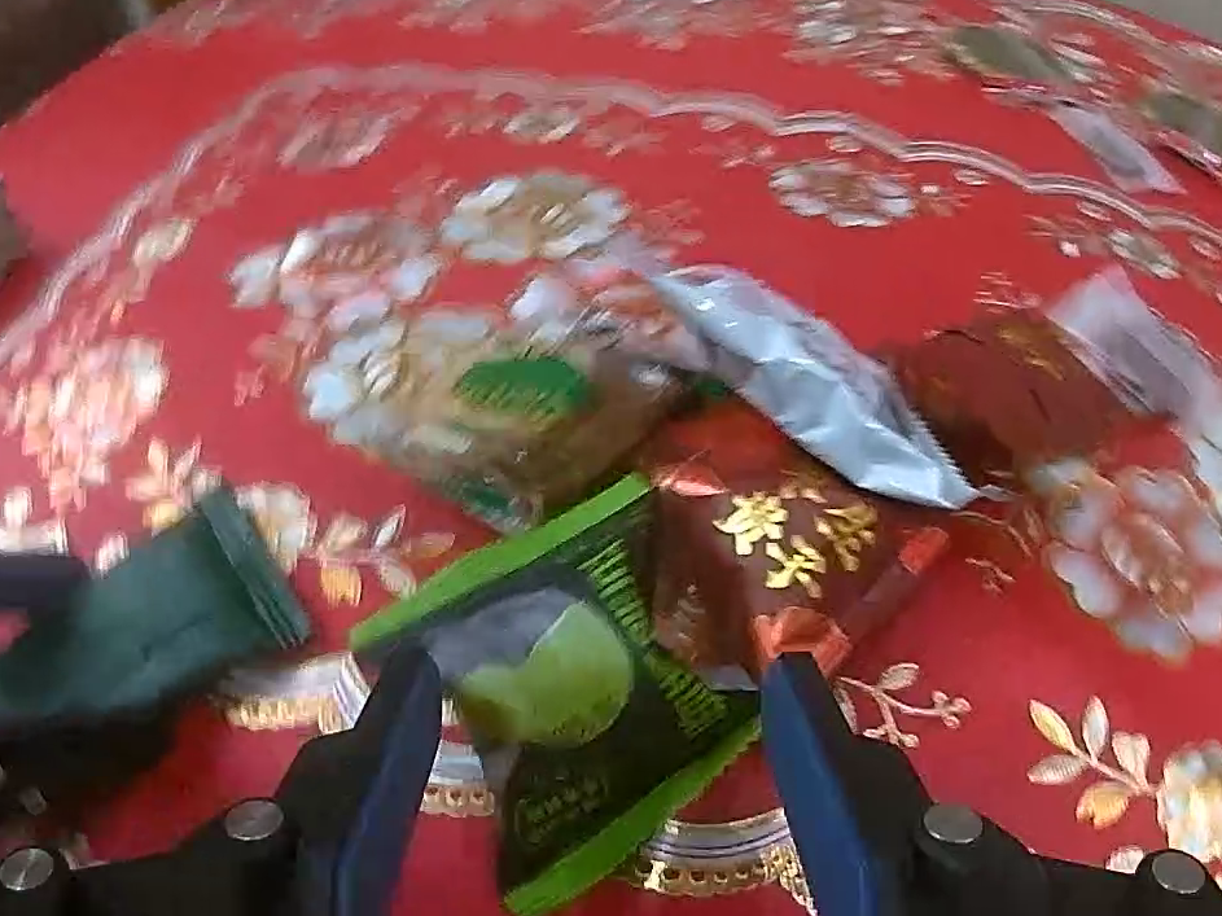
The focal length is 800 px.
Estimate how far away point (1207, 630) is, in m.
0.153
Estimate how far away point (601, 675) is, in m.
0.126
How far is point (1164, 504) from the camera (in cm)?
17.5
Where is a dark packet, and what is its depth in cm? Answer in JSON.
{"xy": [590, 726], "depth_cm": 12.5}
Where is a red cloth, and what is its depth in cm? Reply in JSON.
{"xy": [280, 218], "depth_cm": 26.6}
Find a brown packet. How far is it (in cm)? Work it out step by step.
Location: (776, 556)
Opposite edges: (656, 503), (878, 624)
Size in pixels = sqrt((878 - 656)^2 + (624 - 503)^2) = 253 px
True size ≈ 4.9 cm
Distance from the camera = focal length * true size / size in pixels = 800 * 4.9 / 253 = 15.5 cm
